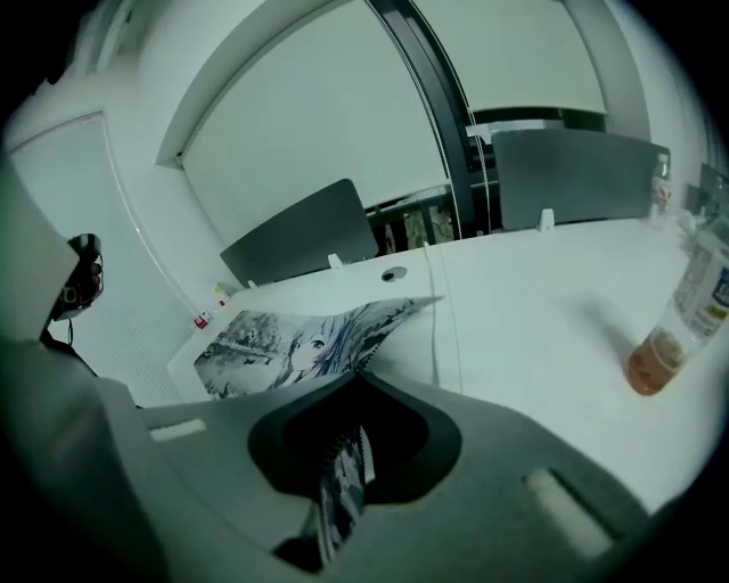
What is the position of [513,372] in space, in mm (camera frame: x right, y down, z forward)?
(179, 101, 152)

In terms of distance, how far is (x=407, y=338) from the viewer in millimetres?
257

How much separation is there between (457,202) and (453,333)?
51.0 centimetres

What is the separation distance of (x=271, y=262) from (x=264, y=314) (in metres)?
0.244

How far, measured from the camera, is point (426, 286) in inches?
13.35

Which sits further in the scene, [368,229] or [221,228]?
[221,228]

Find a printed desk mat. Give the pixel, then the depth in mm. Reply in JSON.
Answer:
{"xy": [297, 341], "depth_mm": 356}

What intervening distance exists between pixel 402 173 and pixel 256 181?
0.627m

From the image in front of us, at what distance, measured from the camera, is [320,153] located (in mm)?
519

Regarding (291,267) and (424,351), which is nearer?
(424,351)

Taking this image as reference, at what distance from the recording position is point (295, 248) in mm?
587

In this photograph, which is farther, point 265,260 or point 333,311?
point 265,260

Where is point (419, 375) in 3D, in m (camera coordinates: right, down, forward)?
(0.075, 0.113, 0.202)

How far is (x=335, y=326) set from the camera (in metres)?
0.350

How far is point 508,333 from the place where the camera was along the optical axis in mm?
191

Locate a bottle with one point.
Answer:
(679, 319)

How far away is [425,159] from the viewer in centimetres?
46.2

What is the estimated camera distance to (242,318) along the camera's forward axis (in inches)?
23.06

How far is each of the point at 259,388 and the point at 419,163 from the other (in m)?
0.738
